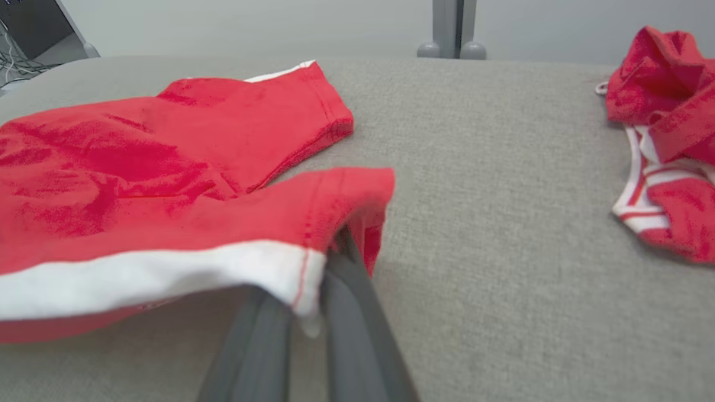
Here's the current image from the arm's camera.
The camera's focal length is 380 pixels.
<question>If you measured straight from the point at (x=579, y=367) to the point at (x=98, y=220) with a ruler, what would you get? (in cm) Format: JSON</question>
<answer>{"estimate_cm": 26.4}</answer>
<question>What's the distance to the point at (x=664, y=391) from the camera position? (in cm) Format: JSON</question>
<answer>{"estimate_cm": 15.6}</answer>
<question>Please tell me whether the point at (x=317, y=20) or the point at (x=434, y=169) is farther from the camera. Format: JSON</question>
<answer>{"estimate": "point at (x=317, y=20)"}</answer>
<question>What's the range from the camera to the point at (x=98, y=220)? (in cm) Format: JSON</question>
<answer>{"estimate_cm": 21.9}</answer>
